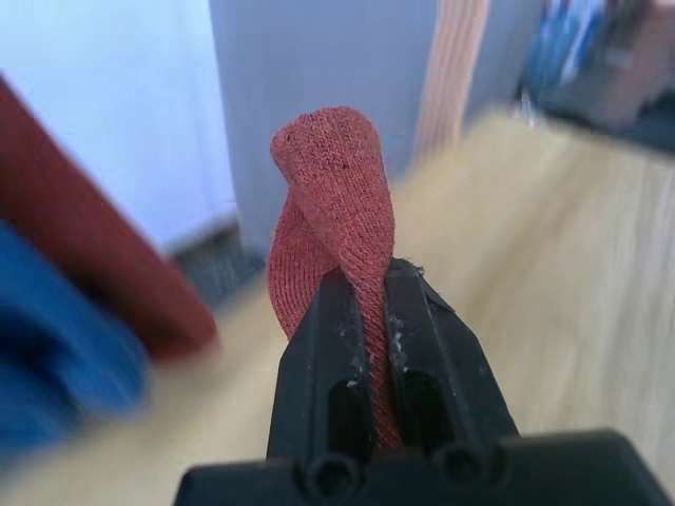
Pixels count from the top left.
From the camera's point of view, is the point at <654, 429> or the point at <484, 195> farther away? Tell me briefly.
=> The point at <484, 195>, it's more distant.
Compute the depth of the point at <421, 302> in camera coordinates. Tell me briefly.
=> Close to 7.6 centimeters.
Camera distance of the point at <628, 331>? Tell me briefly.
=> It's about 27.4 centimeters away.
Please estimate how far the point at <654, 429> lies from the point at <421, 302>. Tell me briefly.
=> My estimate is 23.2 centimeters.
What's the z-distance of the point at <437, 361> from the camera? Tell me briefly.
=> Depth: 6.5 centimeters.
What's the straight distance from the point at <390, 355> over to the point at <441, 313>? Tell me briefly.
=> Around 1.3 centimeters.
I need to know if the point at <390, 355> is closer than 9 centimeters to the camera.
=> Yes.
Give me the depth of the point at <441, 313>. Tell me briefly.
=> 7.5 centimeters or so.
